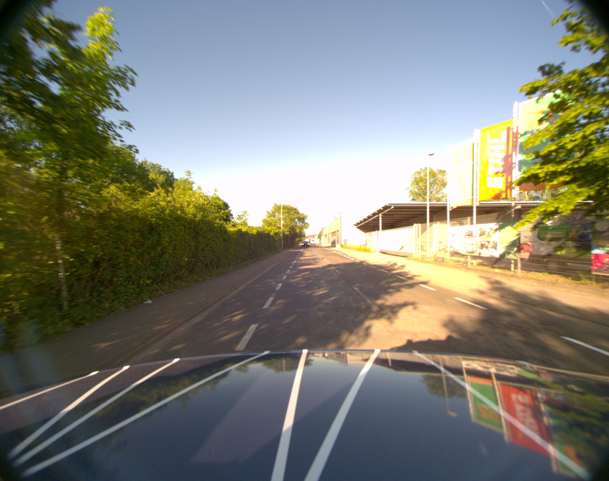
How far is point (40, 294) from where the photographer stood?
3.80 meters

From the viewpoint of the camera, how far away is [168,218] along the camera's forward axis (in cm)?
665

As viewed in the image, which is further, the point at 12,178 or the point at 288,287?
the point at 288,287

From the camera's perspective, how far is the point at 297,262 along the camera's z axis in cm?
1737

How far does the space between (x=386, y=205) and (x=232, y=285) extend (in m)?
22.3

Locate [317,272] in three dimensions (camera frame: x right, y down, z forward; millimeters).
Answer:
(632, 1629, 11643)

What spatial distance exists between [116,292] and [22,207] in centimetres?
235

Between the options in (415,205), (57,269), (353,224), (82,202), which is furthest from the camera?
(353,224)

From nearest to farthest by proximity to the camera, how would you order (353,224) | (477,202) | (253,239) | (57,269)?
(57,269) < (477,202) < (253,239) < (353,224)

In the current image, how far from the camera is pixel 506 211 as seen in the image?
28859mm

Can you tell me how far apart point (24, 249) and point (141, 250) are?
2536mm

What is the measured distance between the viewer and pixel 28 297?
3.48 m

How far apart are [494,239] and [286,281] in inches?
360

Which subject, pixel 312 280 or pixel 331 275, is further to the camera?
pixel 331 275

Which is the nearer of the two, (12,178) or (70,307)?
(12,178)

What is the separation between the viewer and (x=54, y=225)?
13.2 feet

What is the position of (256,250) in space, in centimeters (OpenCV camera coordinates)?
(-405, 61, 1776)

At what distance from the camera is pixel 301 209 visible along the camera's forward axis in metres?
45.6

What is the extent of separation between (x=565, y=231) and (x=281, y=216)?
120 feet

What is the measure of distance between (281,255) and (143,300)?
62.4 ft

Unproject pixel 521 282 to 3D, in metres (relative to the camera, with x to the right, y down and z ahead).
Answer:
(7.72, 1.43, 7.66)

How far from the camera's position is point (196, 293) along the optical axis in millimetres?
7065

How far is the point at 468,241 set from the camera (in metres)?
10.8
